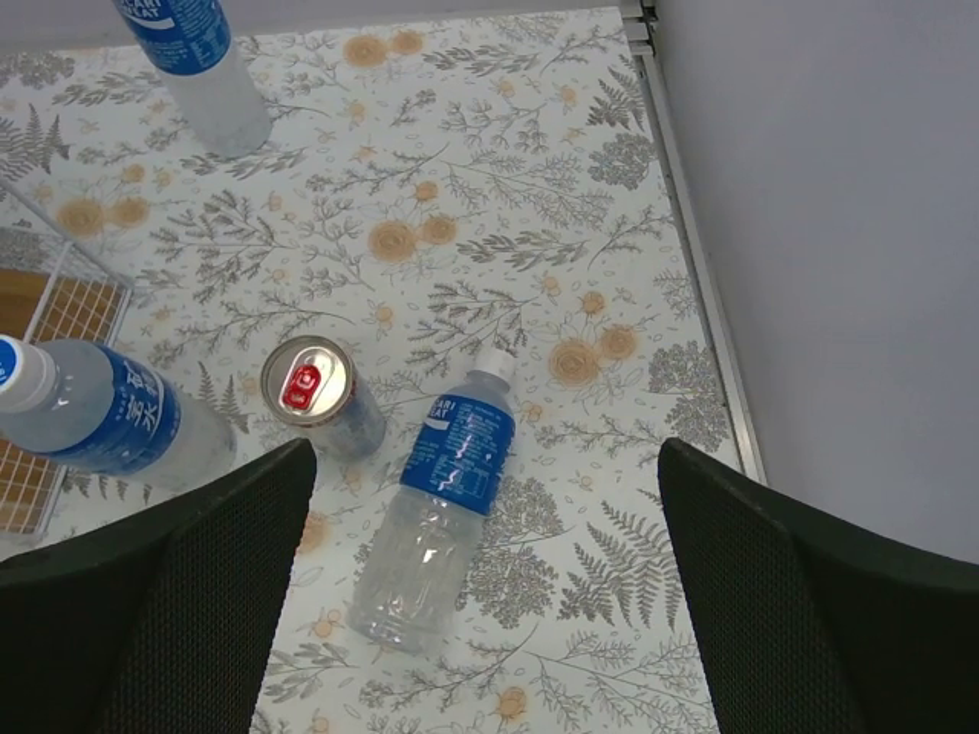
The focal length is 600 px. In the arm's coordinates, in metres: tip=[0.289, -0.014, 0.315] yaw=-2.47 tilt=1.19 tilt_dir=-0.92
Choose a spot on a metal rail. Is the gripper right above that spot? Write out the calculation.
Metal rail: at (696, 276)
Where the gripper would land: (474, 525)
Gap right in the picture ~ 0.191 m
Gap up in the picture ~ 0.215 m
Picture right, in the arm's axes = (cos(yaw), sin(yaw)) = (cos(-2.47), sin(-2.47)) = (-0.783, -0.622)
Picture up, in the arm's axes = (-sin(yaw), cos(yaw)) = (0.622, -0.783)
Move = gap right * picture right + gap up * picture up = 0.191 * (-0.783, -0.622) + 0.215 * (0.622, -0.783) = (-0.016, -0.287) m
Target = tip + move = (0.289, -0.014) + (-0.016, -0.287) = (0.273, -0.301) m
Distance to move = sqrt((-0.016)**2 + (-0.287)**2) = 0.287 m
Lined up (within 0.02 m)? 0.287 >= 0.02, so no
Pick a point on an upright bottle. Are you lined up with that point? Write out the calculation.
Upright bottle: at (100, 413)
Where the gripper would land: (474, 525)
Gap right in the picture ~ -0.182 m
Gap up in the picture ~ 0.044 m
Picture right, in the arm's axes = (cos(yaw), sin(yaw)) = (cos(-2.47), sin(-2.47)) = (-0.783, -0.622)
Picture up, in the arm's axes = (-sin(yaw), cos(yaw)) = (0.622, -0.783)
Move = gap right * picture right + gap up * picture up = -0.182 * (-0.783, -0.622) + 0.044 * (0.622, -0.783) = (0.170, 0.079) m
Target = tip + move = (0.289, -0.014) + (0.170, 0.079) = (0.459, 0.065) m
Distance to move = sqrt(0.170**2 + 0.079**2) = 0.187 m
Lined up (within 0.02 m)? 0.187 >= 0.02, so no
